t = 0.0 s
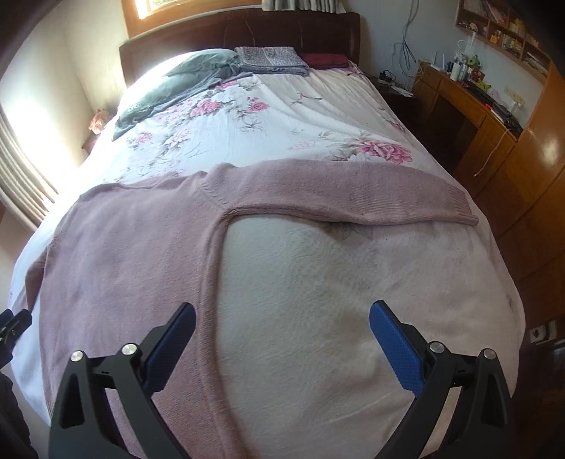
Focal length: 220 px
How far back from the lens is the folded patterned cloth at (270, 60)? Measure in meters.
0.984
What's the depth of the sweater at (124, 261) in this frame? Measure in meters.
0.237
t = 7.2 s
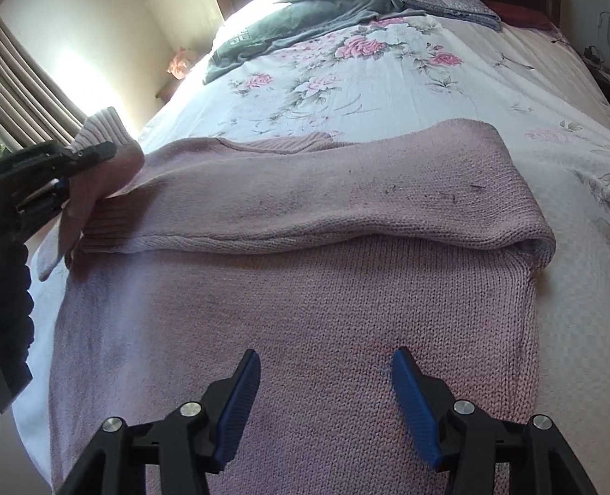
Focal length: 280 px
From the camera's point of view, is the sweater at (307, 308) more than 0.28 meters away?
No.
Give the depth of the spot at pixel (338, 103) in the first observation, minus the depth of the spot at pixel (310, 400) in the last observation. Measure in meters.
0.678
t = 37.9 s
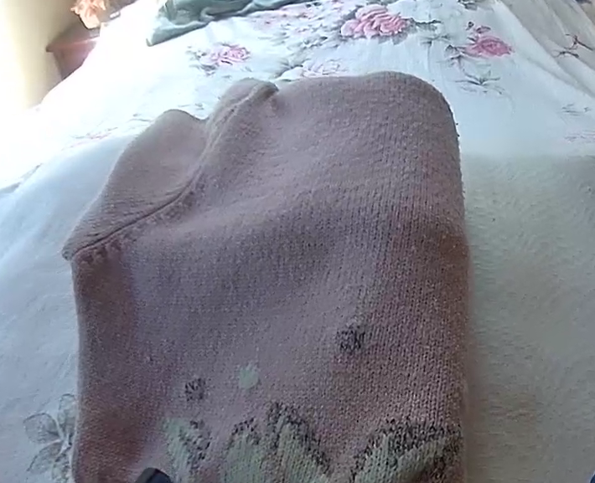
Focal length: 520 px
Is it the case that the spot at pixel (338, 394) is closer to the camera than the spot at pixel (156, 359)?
Yes.
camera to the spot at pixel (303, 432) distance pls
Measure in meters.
0.206
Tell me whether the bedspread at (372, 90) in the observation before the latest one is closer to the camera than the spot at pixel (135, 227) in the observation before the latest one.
No.
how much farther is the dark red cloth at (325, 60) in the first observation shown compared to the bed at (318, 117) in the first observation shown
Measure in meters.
0.390
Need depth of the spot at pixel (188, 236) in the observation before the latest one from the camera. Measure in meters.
0.202
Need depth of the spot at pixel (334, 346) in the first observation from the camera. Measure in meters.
0.185
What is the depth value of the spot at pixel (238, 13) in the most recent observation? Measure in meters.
1.162
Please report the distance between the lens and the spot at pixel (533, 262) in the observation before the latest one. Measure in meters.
0.106
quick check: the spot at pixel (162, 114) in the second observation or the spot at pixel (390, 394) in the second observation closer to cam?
spot at pixel (390, 394) in the second observation
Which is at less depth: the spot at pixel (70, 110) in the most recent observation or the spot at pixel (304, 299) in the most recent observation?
spot at pixel (304, 299) in the most recent observation
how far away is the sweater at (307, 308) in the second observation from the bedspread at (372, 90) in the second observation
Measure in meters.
0.547
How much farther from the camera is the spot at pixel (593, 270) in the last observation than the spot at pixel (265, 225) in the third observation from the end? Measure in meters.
0.040
